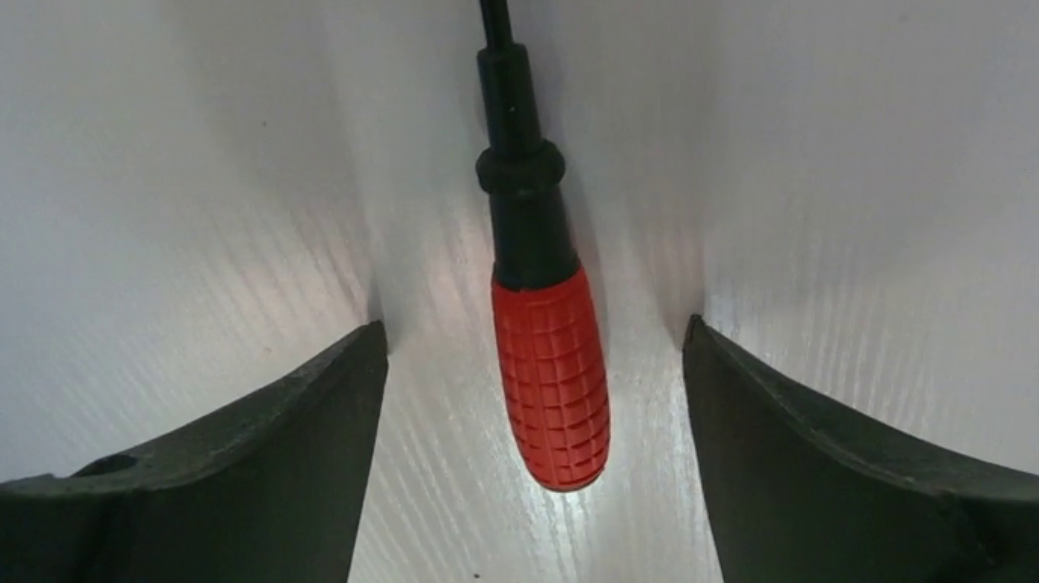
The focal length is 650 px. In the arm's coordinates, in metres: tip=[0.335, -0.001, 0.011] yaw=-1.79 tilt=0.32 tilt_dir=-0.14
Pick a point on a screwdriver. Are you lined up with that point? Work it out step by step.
Screwdriver: at (542, 297)
Where the gripper would land: (533, 337)
Offset right in the picture ≈ 0.002 m
Offset up in the picture ≈ 0.022 m
Picture right, in the arm's axes = (cos(yaw), sin(yaw)) = (cos(-1.79), sin(-1.79)) = (-0.217, -0.976)
Picture up, in the arm's axes = (-sin(yaw), cos(yaw)) = (0.976, -0.217)
Move = offset right · picture right + offset up · picture up = 0.002 · (-0.217, -0.976) + 0.022 · (0.976, -0.217) = (0.021, -0.007) m
Target = tip + move = (0.335, -0.001) + (0.021, -0.007) = (0.356, -0.008) m
Distance to move = √(0.021² + (-0.007)²) = 0.022 m
Lined up (within 0.02 m)? 0.022 ≥ 0.02, so no
